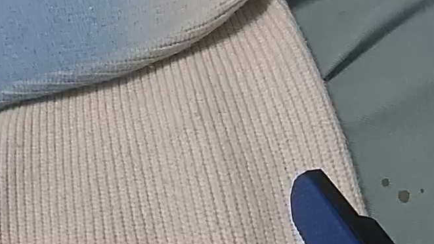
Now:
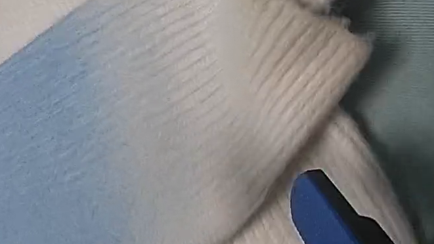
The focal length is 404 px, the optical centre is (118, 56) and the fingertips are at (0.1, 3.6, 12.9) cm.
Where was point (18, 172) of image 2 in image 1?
[46, 5]
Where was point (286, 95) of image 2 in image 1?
out of view
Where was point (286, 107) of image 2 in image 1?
out of view
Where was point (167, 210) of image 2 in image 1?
[157, 29]
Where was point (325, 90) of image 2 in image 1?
out of view
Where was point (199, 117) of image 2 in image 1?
out of view
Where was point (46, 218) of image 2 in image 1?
[56, 31]
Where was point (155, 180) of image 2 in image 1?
[157, 11]
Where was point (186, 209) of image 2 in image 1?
[174, 25]
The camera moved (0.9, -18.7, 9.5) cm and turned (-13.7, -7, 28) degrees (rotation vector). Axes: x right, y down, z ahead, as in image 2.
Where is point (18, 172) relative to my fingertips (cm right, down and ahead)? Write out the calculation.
Same point in image 1: (46, 5)
Lens distortion: small
Corrected for the turn = (46, 5) rotated by (13.7, 7, -28) degrees = (52, -62)
Parallax in y = -62 - 172 = -234 px
Pixels from centre = -62 - 56 = -118 px
Depth = (focal length * move down - pixels from centre * move ahead) / parallax = (404 * (-18.7) - (-118) * 9.5) / (-234) = (-7554.8 - (-1121)) / (-234) = -6433.8 / (-234) = 27.5 cm
Right of the camera ~ -7.2 cm
Down from the camera ~ 8.3 cm
From the fingertips = (right, down, depth) - fingertips = (-7.2, 8.3, 27.5) - (0.1, 3.6, 12.9) = (-7.3, 4.7, 14.6) cm
Is that point where the fingertips would close? no
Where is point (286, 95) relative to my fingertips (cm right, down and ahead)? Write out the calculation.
Same point in image 1: out of view, so can't triangulate
Estimated depth ~ 14.9 cm
Right of the camera ~ 6.6 cm
Down from the camera ~ 1.5 cm
From the fingertips = (right, down, depth) - fingertips = (6.6, 1.5, 14.9) - (0.1, 3.6, 12.9) = (6.5, -2.1, 2.0) cm
Is that point where the fingertips would close? no
